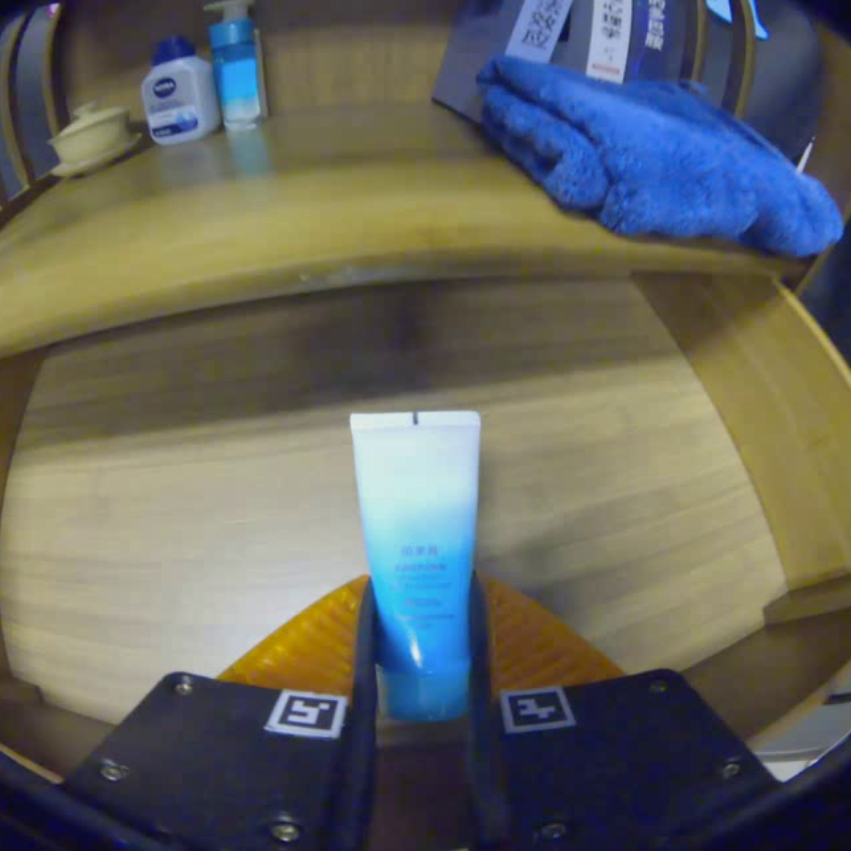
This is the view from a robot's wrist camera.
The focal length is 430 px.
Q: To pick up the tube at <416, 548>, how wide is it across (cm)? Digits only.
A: 3.1
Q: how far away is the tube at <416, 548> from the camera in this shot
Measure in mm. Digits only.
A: 119
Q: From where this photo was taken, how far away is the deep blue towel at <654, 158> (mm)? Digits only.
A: 112
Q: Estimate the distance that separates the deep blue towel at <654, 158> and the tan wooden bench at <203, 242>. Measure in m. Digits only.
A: 0.170
